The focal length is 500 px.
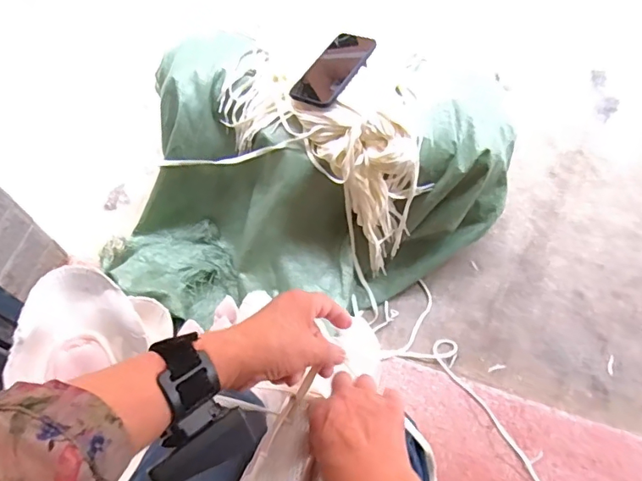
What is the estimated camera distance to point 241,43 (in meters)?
0.928

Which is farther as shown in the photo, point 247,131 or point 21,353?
point 247,131

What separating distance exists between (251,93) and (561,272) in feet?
2.372

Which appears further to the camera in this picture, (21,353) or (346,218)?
(346,218)

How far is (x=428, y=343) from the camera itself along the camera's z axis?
0.944 metres

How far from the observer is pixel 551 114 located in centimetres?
126.6

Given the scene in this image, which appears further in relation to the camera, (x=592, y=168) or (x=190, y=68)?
(x=592, y=168)

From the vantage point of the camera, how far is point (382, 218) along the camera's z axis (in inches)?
35.39

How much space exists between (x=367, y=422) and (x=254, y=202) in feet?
2.058

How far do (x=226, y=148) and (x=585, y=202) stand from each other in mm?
803

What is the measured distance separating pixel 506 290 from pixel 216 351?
0.819 metres

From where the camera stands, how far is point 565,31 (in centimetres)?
151.8

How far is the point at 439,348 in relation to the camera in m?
0.936

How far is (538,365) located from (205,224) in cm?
70.1

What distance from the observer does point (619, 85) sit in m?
1.358

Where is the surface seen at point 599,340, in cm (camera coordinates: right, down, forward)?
(53.3, 19.1, 95.6)

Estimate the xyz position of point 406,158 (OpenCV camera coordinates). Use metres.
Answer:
(0.136, -0.129, 0.789)

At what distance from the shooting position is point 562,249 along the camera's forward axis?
3.543 ft

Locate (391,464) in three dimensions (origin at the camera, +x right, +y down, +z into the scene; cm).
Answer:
(4.8, 15.4, 34.2)

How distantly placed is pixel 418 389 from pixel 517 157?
2.053 feet

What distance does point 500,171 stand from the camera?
91.3 centimetres

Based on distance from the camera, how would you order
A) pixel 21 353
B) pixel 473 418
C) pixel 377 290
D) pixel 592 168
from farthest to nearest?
pixel 592 168 > pixel 377 290 > pixel 473 418 > pixel 21 353

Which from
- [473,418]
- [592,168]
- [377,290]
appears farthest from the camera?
[592,168]
